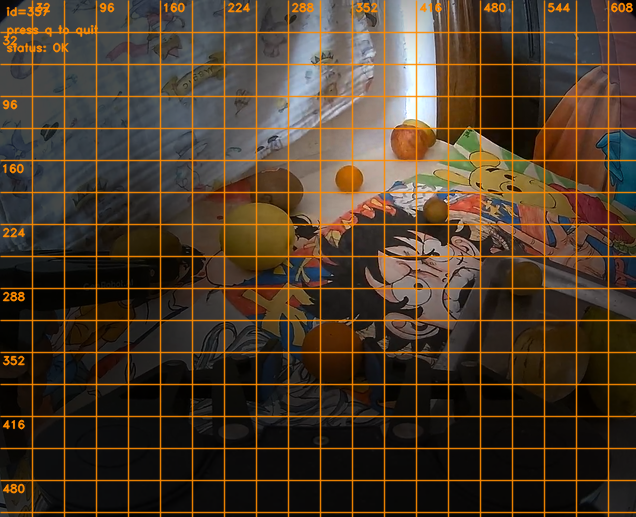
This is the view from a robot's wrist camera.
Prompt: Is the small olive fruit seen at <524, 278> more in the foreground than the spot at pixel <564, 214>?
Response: yes

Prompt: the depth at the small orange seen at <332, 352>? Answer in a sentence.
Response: The range from the camera to the small orange seen at <332, 352> is 14.2 centimeters.

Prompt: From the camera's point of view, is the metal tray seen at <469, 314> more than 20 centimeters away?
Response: no

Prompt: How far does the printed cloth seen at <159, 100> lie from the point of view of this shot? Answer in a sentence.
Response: The distance from the camera to the printed cloth seen at <159, 100> comes out to 20.0 centimeters.

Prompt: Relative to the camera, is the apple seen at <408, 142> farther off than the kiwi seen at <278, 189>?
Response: yes

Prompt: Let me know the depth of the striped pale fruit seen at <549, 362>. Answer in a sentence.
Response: The depth at the striped pale fruit seen at <549, 362> is 10.6 centimeters.

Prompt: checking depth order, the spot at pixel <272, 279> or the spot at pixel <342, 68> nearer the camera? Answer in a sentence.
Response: Between the spot at pixel <272, 279> and the spot at pixel <342, 68>, the one more in the foreground is the spot at pixel <272, 279>.

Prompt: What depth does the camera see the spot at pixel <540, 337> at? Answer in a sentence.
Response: The range from the camera to the spot at pixel <540, 337> is 11.5 centimeters.

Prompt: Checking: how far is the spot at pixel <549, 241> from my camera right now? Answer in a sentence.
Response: From the viewpoint of this photo, the spot at pixel <549, 241> is 21.9 centimeters away.

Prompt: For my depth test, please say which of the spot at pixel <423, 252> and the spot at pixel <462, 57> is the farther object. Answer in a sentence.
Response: Of the spot at pixel <423, 252> and the spot at pixel <462, 57>, the more remote from the camera is the spot at pixel <462, 57>.

